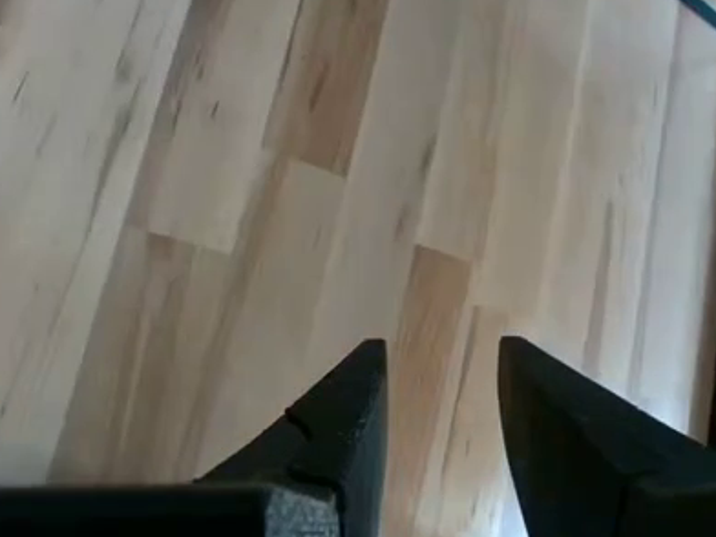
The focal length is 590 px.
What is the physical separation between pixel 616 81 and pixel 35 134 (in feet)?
1.096

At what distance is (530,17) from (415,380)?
0.222 meters

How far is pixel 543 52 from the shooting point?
345 mm

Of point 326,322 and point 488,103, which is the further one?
point 488,103

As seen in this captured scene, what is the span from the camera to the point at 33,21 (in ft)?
0.730

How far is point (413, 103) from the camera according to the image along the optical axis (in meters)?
0.301

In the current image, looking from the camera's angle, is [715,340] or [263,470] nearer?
[263,470]

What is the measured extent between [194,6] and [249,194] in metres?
0.081

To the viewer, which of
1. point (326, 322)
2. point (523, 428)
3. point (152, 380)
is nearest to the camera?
point (523, 428)

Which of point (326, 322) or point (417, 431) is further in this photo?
point (417, 431)

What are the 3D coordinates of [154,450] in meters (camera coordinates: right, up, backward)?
(-0.080, -0.071, -0.238)

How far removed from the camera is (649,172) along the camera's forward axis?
39.0cm

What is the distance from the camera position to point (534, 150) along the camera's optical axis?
340 mm

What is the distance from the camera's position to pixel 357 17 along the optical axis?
0.287 metres

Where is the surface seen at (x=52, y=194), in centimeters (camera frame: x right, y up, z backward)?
(-11.2, 2.7, -22.4)

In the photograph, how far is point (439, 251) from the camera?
306 millimetres

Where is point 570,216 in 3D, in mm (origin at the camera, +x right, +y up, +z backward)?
(130, 32, -352)

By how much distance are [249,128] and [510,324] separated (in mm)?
175

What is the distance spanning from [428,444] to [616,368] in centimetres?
14.8

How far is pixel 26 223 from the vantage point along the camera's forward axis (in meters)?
0.220

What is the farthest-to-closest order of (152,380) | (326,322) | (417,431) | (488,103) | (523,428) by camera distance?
(488,103) → (417,431) → (326,322) → (152,380) → (523,428)

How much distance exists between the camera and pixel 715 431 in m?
0.415

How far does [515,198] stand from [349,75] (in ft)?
0.385
